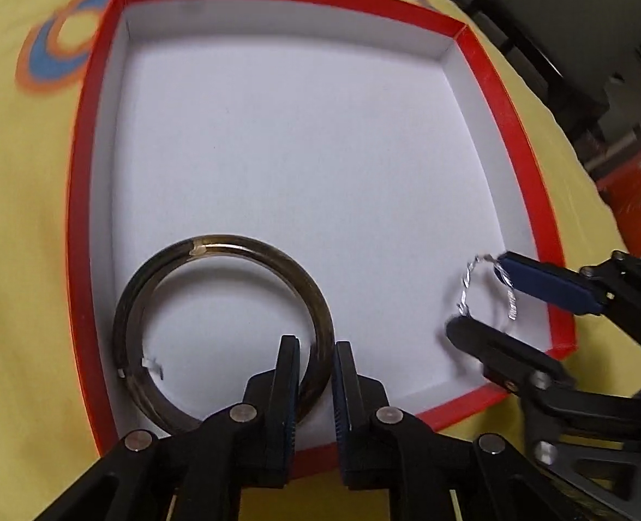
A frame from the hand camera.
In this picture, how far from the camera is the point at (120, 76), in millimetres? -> 130
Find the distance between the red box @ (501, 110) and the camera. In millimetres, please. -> 167
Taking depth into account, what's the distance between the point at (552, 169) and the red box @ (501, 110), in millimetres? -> 110
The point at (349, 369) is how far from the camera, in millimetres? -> 98
